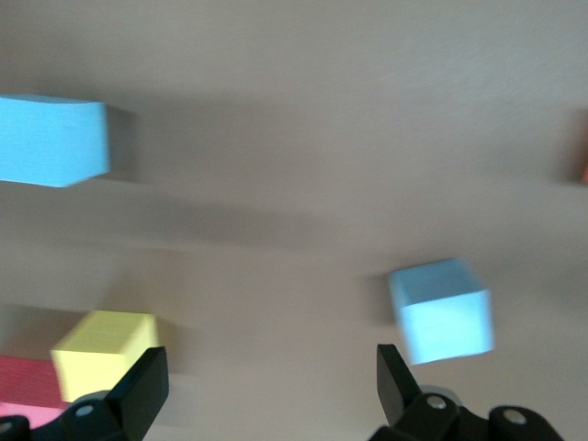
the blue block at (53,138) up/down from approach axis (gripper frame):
10.9 centimeters up
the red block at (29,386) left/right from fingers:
25.6 centimeters left
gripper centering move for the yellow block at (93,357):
16.2 centimeters left, then 7.3 centimeters down
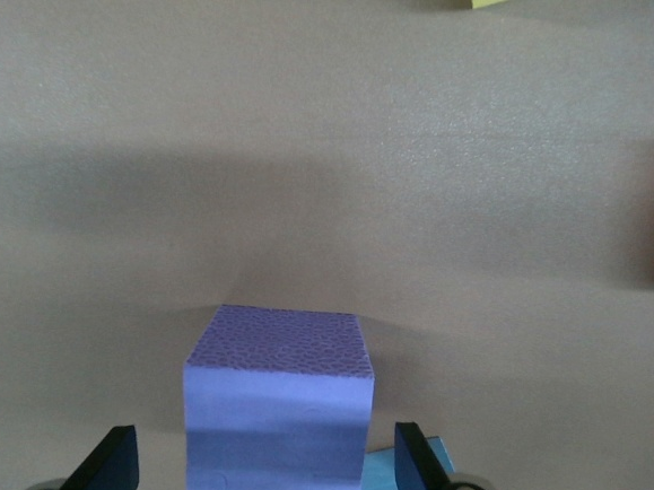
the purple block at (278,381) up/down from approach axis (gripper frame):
3.0 centimeters up
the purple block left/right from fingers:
0.5 centimeters right
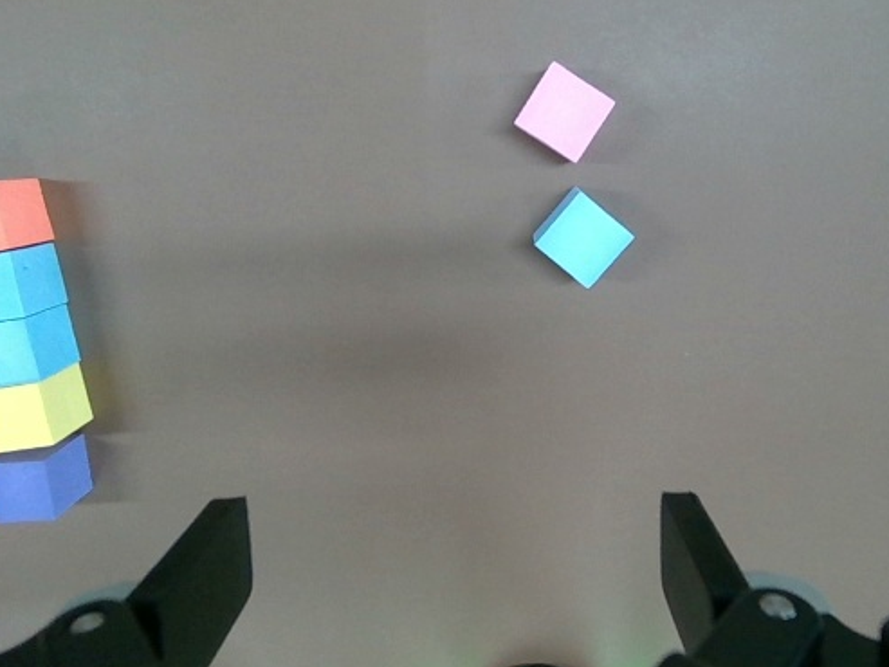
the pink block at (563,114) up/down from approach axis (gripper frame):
12.5 centimeters up
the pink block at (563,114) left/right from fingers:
6.5 centimeters right
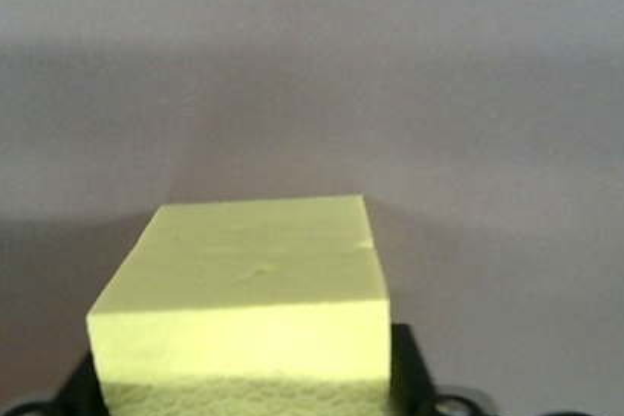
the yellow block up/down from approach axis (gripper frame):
2.7 centimeters up
